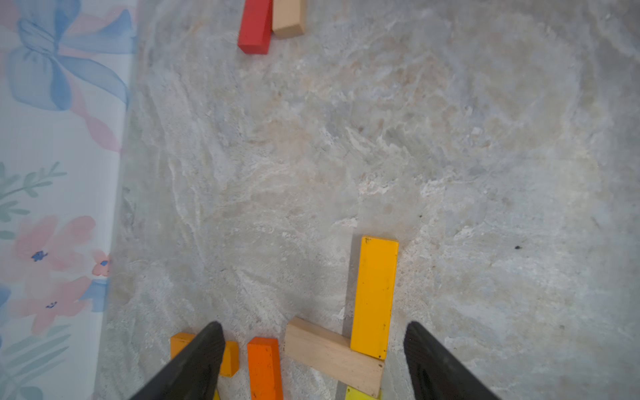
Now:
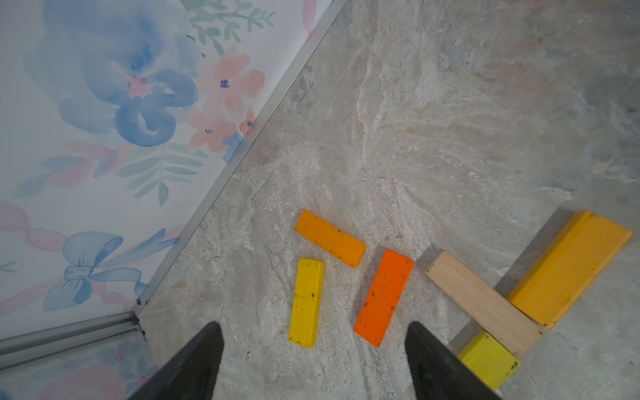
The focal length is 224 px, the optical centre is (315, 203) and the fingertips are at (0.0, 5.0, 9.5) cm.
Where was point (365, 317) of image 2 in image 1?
out of view
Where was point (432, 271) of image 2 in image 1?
[286, 349]
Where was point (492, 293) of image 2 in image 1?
[335, 347]
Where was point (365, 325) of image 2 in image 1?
out of view
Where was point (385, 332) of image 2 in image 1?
out of view
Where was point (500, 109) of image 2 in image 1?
[279, 166]
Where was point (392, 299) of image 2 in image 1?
[270, 392]
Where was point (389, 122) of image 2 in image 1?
[207, 214]
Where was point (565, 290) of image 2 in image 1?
[379, 316]
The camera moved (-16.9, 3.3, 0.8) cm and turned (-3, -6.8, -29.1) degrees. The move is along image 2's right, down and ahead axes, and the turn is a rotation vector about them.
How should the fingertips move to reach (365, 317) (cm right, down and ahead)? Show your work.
In image 1: out of view, so can't triangulate
Depth by eye: about 23.1 cm
Right of the camera: about 5.1 cm
Down from the camera: about 11.0 cm
From the fingertips = (right, down, depth) - fingertips = (5.1, 11.0, 23.1) - (0.0, 5.0, 9.5) = (5.1, 6.0, 13.6) cm
Would closing now pinch that exact spot? no
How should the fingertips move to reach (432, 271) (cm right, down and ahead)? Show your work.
In image 1: (286, 349)
Lens distortion: small
With the camera's turn undone = (286, 349) rotated by (3, 6.8, 29.1) degrees = (251, 306)
Disparity in x = 251 - 432 = -181 px
Pixels from centre = 251 - 315 = -64 px
Depth = (focal length * move right - pixels from centre * move ahead) / disparity = (224 * (-16.9) - (-64) * 0.8) / (-181) = (-3785.6 - (-51.2)) / (-181) = -3734.4 / (-181) = 20.6 cm
Right of the camera: about 10.7 cm
Down from the camera: about 5.9 cm
From the fingertips = (right, down, depth) - fingertips = (10.7, 5.9, 20.6) - (0.0, 5.0, 9.5) = (10.7, 0.9, 11.1) cm
Would closing now pinch that exact spot? no
